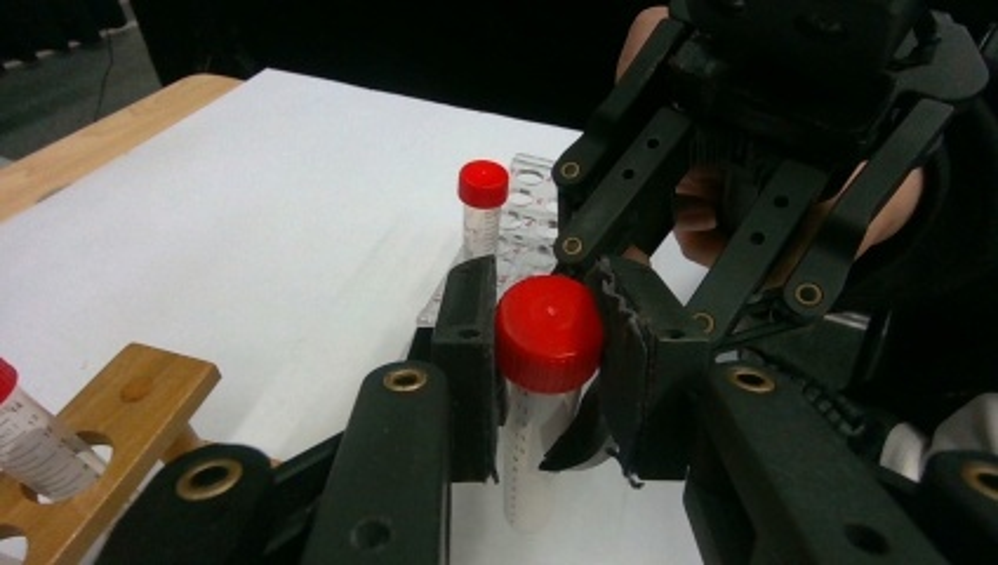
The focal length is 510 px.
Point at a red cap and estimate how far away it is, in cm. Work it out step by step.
Pixel: (549, 328)
Opposite edges: (549, 276), (549, 391)
Size in the image = 391 - 276 = 115 px
Real size ~ 2.2 cm
Distance = focal length * real size / size in the image = 510 * 2.2 / 115 = 9.8 cm
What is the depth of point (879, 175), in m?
0.110
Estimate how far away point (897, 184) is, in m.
0.112
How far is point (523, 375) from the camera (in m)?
0.090
